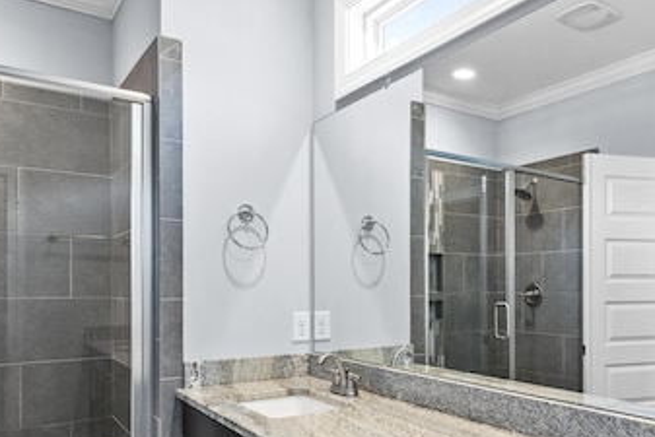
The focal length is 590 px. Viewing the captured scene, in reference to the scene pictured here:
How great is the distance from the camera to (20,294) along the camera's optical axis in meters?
2.63

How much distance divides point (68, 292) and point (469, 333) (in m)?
1.73

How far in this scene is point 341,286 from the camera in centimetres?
245

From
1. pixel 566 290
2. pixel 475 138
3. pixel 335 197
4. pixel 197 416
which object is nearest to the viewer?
pixel 566 290

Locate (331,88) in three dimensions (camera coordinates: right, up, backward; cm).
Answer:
(4, 53, -257)

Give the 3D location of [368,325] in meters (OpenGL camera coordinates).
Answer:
(0.17, -0.42, -2.29)

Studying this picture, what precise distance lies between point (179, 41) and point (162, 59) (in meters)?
0.10

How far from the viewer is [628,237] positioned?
4.03 ft

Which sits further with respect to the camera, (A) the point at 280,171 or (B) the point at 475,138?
(A) the point at 280,171

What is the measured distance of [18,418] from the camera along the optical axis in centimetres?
265

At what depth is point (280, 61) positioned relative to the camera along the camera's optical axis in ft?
8.71

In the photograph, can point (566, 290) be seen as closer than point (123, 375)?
Yes

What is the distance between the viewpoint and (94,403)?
2.65 metres

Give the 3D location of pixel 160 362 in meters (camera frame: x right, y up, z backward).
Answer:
(-0.59, -0.54, -2.26)

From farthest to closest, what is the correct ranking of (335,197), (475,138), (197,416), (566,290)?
(335,197), (197,416), (475,138), (566,290)

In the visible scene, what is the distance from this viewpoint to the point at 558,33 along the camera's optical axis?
4.95 ft

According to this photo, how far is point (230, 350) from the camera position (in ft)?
7.89

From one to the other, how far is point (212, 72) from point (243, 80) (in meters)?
0.13

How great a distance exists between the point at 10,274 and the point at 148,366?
0.72 metres

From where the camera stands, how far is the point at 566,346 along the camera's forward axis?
4.53 feet

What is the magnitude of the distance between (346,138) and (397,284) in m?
0.67

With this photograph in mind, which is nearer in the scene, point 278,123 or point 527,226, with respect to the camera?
point 527,226

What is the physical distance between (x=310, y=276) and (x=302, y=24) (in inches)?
43.0
